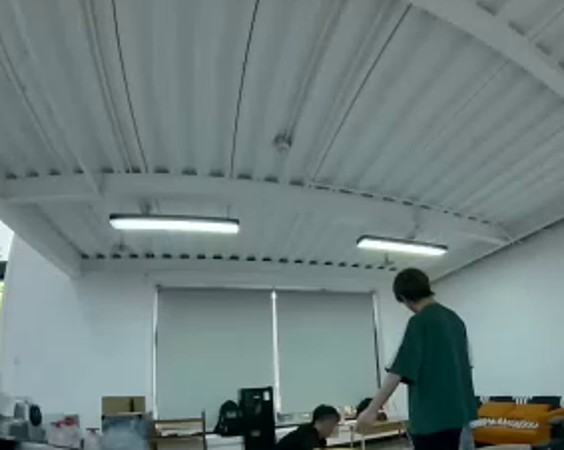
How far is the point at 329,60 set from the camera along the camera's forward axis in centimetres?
188.7

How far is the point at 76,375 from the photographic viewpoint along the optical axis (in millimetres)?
3606

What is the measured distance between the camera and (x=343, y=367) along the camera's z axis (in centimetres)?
441.0

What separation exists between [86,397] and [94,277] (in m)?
1.740

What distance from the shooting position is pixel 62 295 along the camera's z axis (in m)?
4.089

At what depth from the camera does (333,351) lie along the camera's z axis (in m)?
4.502

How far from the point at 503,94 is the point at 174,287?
4.564m

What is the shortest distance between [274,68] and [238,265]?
3.210m

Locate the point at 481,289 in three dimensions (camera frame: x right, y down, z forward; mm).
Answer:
(3018, 815, 3894)

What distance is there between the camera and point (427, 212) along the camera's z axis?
327.1 cm

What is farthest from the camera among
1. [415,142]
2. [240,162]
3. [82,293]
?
[82,293]

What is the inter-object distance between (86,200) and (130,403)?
8.734 ft

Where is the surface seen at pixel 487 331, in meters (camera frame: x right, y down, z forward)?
(3.025, 1.398, 3.576)

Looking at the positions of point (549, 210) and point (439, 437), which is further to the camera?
point (549, 210)

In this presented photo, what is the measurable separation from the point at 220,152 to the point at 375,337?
3875 mm

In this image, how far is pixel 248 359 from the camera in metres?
4.238

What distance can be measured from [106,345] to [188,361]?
122.3cm

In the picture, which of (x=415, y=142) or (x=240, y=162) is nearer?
(x=415, y=142)

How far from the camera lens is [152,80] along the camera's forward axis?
6.589ft

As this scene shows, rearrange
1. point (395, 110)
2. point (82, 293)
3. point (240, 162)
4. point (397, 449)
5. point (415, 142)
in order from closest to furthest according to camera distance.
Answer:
point (395, 110), point (415, 142), point (240, 162), point (397, 449), point (82, 293)

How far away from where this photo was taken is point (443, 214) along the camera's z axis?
130.47 inches

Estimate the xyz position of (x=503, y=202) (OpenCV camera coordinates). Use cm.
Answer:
(247.4, -42.9, 299.6)

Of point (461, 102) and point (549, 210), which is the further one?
point (549, 210)
